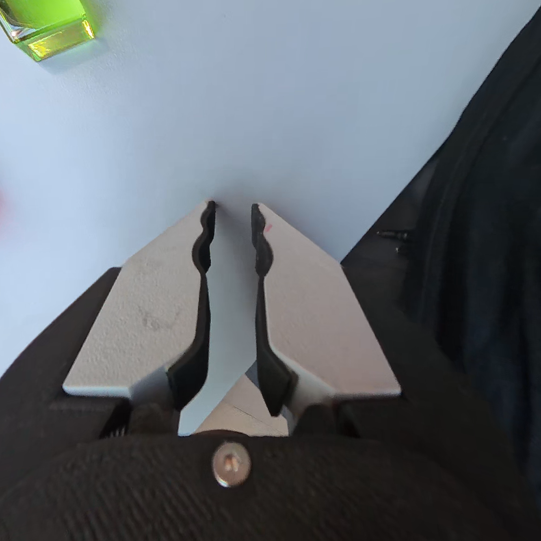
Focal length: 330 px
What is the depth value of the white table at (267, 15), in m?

0.130m

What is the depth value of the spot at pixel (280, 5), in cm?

13.1cm

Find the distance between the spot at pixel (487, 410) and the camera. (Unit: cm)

6.9cm

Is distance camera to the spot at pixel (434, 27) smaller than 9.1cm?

No

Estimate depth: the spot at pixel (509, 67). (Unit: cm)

16.9cm

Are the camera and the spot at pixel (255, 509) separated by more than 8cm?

No

